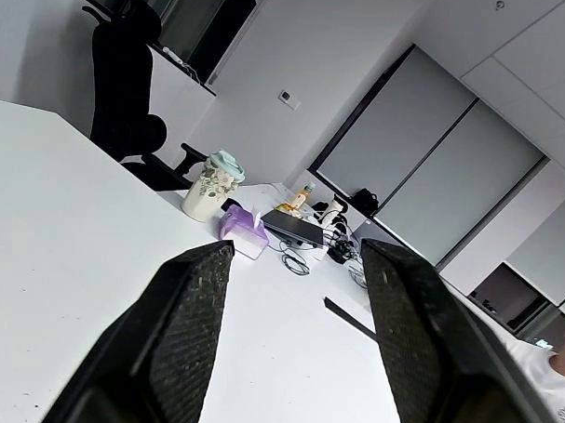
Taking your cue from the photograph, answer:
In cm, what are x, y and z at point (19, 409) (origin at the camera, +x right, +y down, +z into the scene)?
(-17.5, 13.2, 18.1)

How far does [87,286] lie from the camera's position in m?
0.300

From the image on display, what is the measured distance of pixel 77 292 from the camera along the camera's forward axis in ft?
0.945

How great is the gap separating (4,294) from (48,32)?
122.7 centimetres

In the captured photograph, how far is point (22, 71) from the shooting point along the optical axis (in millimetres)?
1056

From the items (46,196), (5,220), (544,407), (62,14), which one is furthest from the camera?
(62,14)

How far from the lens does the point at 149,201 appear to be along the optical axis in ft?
1.822

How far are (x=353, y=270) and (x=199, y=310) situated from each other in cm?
129.4

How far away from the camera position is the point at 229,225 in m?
0.612

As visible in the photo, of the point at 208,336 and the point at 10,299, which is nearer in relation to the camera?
the point at 208,336

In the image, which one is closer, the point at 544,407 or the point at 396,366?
the point at 544,407

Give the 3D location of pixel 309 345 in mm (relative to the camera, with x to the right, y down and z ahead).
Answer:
(49, 241, 492)

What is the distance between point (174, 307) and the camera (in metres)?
0.060

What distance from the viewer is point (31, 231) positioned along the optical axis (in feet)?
1.034

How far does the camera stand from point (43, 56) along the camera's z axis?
1088 millimetres

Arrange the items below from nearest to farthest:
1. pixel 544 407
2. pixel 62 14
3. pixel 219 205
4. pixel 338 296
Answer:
1. pixel 544 407
2. pixel 219 205
3. pixel 338 296
4. pixel 62 14

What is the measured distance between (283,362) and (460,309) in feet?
1.330

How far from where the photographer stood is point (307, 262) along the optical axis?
2.977 ft

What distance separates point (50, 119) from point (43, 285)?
45.6 centimetres

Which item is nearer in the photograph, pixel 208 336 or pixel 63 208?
pixel 208 336

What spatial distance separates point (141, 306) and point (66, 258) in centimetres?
32.9

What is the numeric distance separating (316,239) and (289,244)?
0.109 metres

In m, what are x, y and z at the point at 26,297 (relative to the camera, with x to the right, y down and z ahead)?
(-0.225, 0.076, 0.250)
